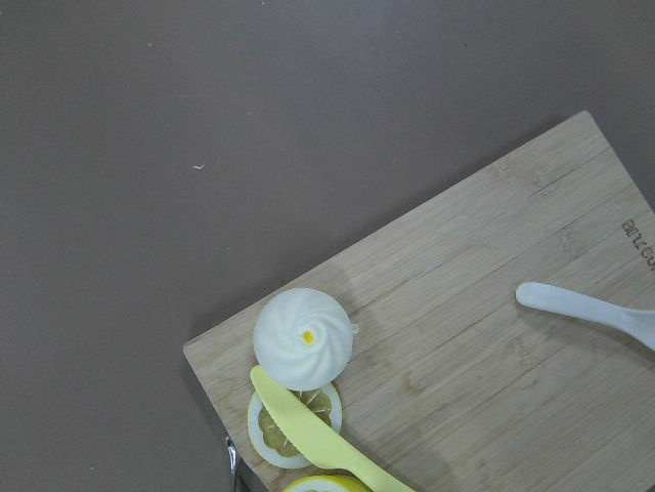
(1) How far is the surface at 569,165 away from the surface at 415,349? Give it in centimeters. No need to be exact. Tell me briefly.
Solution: Between the surface at 569,165 and the surface at 415,349, the distance is 17 cm.
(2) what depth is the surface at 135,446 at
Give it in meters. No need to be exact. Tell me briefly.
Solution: Along the camera's viewing axis, the surface at 135,446 is 0.30 m out.
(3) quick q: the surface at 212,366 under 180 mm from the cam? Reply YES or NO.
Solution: NO
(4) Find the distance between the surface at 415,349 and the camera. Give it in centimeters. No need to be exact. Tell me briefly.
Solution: From the lens, the surface at 415,349 is about 31 cm away.
